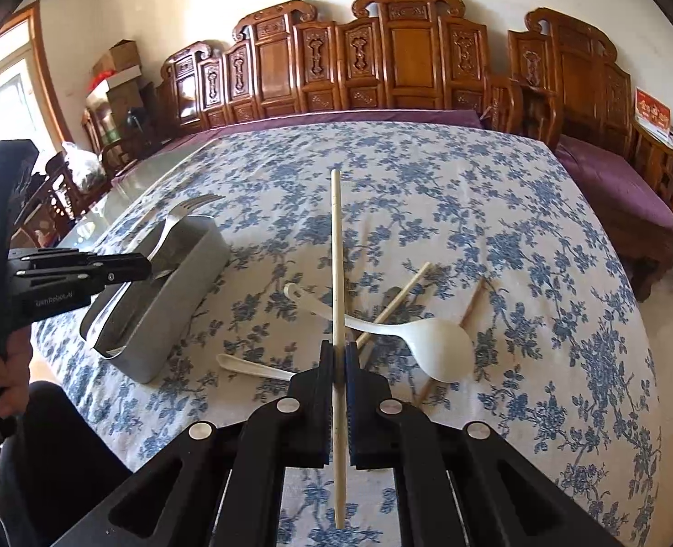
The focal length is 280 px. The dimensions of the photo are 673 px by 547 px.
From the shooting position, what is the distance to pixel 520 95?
505mm

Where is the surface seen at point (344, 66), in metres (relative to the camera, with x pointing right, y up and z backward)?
(0.036, 0.988, -1.076)

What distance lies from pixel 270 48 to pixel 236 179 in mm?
1190

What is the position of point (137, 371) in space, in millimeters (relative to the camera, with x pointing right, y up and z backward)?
(-195, -94, -212)

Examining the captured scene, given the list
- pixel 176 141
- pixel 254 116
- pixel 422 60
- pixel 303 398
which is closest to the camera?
pixel 303 398

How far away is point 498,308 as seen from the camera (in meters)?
0.232

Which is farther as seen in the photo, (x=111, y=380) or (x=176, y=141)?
(x=176, y=141)

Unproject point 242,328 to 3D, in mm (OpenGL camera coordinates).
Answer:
(-92, -53, -262)

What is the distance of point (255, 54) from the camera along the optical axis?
3.773ft

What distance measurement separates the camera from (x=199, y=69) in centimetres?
127.3

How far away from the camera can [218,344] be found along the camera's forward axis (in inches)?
9.93

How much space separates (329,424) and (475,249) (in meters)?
0.275

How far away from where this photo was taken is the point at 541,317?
21.3 centimetres

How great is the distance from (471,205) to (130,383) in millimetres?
474

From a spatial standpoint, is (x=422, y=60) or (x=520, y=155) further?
(x=422, y=60)

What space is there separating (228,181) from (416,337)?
47.6 cm

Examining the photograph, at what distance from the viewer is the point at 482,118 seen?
89.7 centimetres

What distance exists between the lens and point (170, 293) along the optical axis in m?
0.247

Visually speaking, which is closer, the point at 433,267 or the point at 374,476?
the point at 374,476

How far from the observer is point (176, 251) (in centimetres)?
36.6

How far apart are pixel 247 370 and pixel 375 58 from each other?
135.5 centimetres

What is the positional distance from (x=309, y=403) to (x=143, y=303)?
33.3cm

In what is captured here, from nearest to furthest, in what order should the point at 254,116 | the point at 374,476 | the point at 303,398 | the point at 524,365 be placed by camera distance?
the point at 303,398 → the point at 374,476 → the point at 524,365 → the point at 254,116
